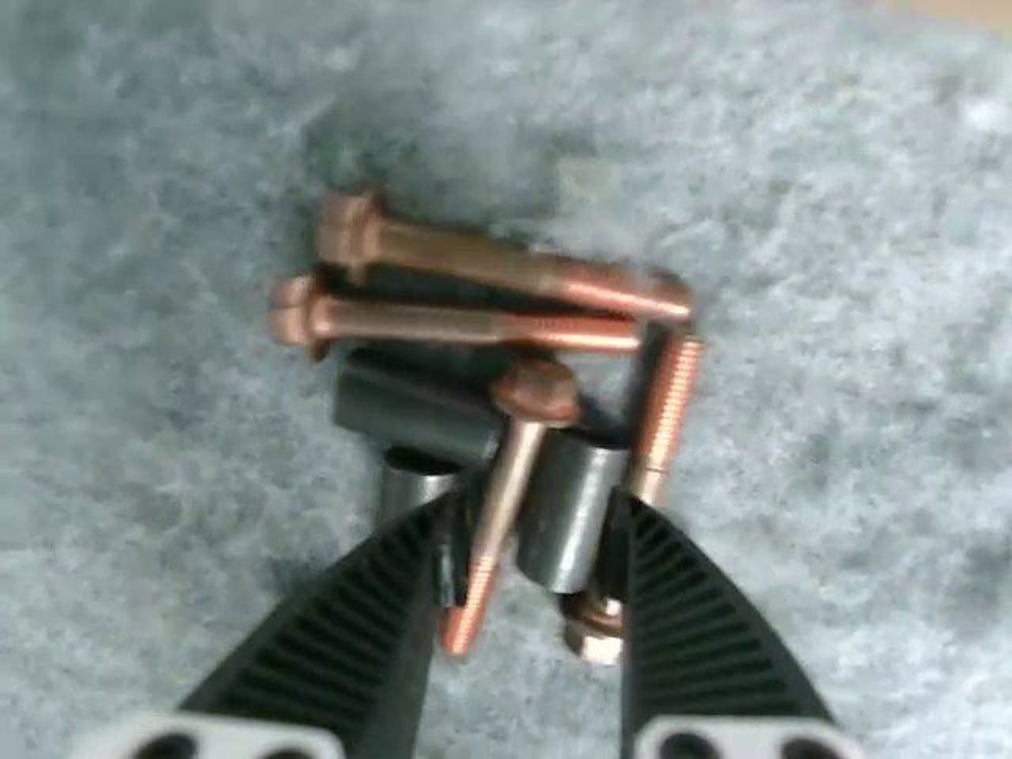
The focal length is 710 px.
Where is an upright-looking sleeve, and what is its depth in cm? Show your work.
Pixel: (570, 513)
Opposite edges: (541, 586), (590, 434)
Apparent size = √((590 − 541)² + (586 − 434)²) = 160 px
True size ≈ 3.5 cm
Distance = focal length × true size ÷ apparent size = 710 × 3.5 ÷ 160 = 15.5 cm
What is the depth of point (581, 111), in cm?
14.0
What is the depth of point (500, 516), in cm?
15.4
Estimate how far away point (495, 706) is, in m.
0.17
